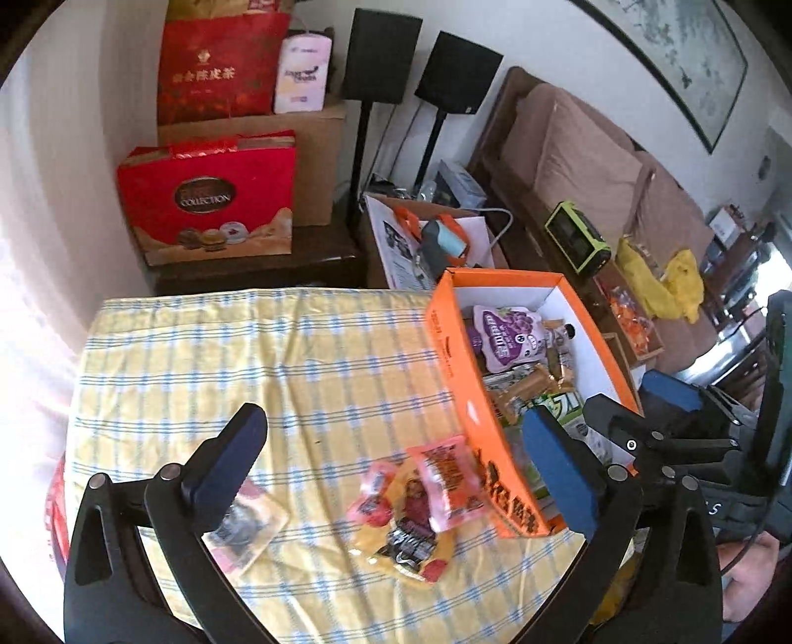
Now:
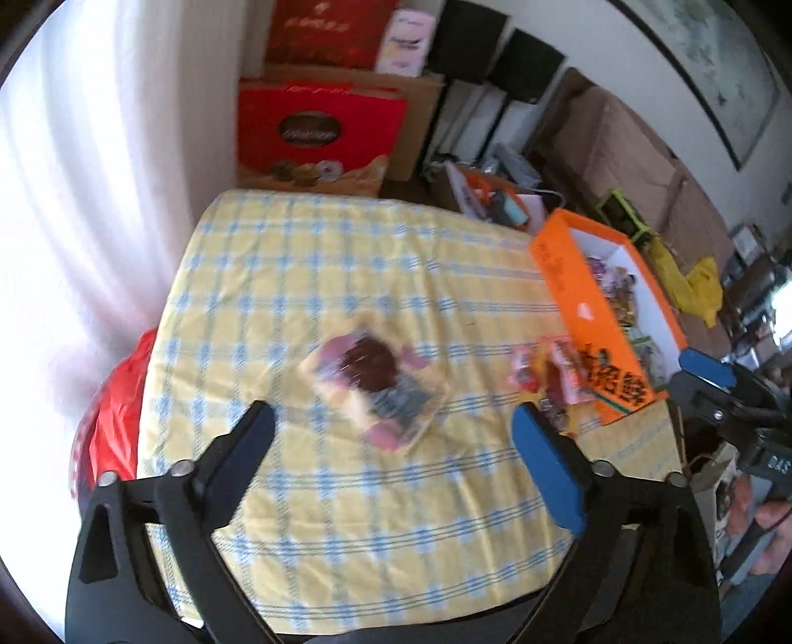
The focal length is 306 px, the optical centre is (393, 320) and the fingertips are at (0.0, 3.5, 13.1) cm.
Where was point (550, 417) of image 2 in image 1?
[406, 548]
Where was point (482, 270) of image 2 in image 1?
[348, 365]
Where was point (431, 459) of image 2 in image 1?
[265, 582]
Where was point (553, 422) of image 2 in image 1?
[410, 553]
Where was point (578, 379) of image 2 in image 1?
[455, 498]
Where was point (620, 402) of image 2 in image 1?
[514, 523]
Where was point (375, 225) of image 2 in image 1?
[226, 327]
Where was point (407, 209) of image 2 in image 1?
[264, 299]
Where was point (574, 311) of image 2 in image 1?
[464, 406]
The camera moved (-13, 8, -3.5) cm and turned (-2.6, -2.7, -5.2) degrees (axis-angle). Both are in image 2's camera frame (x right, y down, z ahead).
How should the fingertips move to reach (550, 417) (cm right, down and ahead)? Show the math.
Match in image 1: (406, 548)
Lens distortion: too large to triangulate
Depth by eye ≈ 22.1 cm
Right of the camera ≈ 13.0 cm
Down from the camera ≈ 8.1 cm
Offset = (right, down, depth) - fingertips = (13.0, 8.1, 22.1) - (0.0, 3.5, 13.1) = (13.0, 4.6, 9.0) cm
Between the fingers? no
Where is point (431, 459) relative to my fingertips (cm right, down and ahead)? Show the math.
Match in image 1: (265, 582)
Lens distortion: too large to triangulate
Depth by eye ≈ 19.5 cm
Right of the camera ≈ 2.7 cm
Down from the camera ≈ 9.6 cm
Offset = (right, down, depth) - fingertips = (2.7, 9.6, 19.5) - (0.0, 3.5, 13.1) = (2.7, 6.1, 6.4) cm
Between the fingers? no
